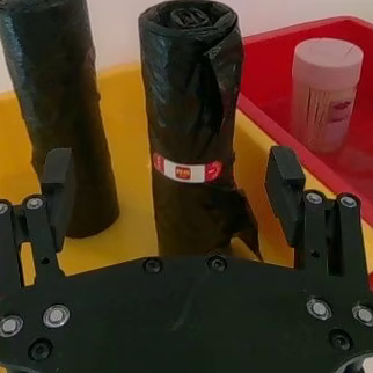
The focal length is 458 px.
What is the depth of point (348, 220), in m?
0.15
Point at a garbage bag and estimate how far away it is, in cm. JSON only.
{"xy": [190, 107], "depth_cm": 21.4}
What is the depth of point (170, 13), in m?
0.22
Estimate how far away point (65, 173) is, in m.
0.16
